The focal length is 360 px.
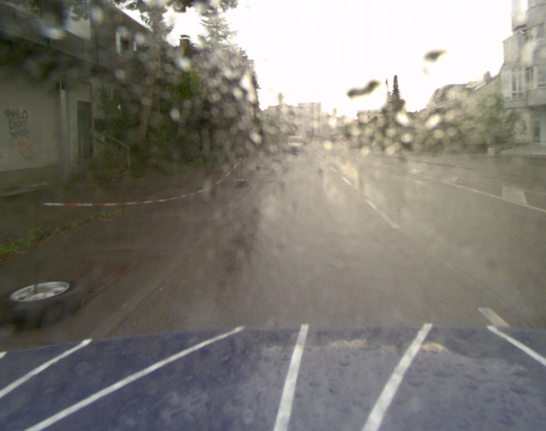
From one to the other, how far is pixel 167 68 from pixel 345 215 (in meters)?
12.2

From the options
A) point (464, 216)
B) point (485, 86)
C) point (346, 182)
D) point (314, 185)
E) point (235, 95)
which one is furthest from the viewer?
point (485, 86)

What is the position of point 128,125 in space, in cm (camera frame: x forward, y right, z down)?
(1623, -633, -403)

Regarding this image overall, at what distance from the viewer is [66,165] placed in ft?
42.8

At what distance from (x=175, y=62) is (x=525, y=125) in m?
36.9

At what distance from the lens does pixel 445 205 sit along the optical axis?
8516mm

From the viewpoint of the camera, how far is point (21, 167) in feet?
37.4

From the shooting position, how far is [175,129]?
19514 mm

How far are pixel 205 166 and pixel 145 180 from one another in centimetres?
765

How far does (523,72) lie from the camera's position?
986 inches

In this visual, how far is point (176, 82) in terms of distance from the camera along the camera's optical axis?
15973 mm

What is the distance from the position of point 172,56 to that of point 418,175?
40.4 feet

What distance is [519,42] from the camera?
2369 cm

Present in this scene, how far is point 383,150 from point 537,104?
31.7 meters

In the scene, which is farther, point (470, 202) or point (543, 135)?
point (543, 135)

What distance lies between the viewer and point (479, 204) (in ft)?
28.3

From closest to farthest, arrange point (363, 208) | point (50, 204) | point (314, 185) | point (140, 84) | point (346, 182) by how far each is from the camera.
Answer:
1. point (363, 208)
2. point (50, 204)
3. point (314, 185)
4. point (346, 182)
5. point (140, 84)

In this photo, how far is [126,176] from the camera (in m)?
14.5

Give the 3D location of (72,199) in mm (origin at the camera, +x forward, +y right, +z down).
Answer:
(10327, -5259, -507)

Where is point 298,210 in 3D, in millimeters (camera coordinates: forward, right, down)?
(9067, 680, -169)

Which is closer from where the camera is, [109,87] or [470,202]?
[470,202]

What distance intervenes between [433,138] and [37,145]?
3441 cm

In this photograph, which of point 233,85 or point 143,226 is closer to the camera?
point 143,226
